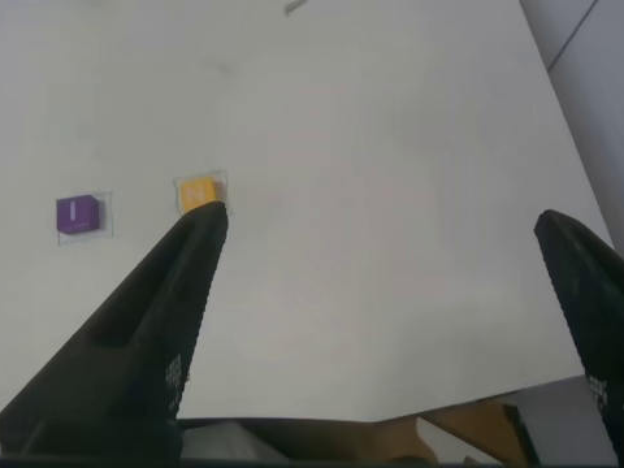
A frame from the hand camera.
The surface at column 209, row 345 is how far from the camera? That's 0.364 metres.
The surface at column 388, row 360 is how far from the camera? That's 0.347 metres.
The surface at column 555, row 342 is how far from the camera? That's 0.339 metres.
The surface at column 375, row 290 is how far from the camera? That's 0.365 metres.
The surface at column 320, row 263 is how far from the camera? That's 0.375 metres.
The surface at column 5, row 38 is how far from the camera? That's 0.466 metres.
